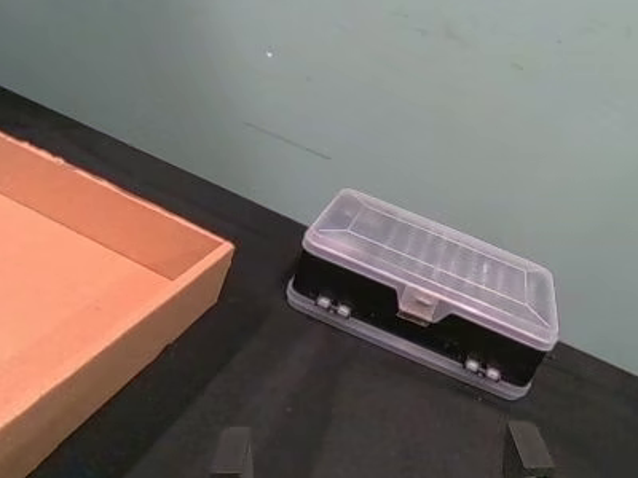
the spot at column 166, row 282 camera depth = 14.4in
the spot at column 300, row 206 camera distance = 31.0in
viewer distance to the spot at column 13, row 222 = 14.6in
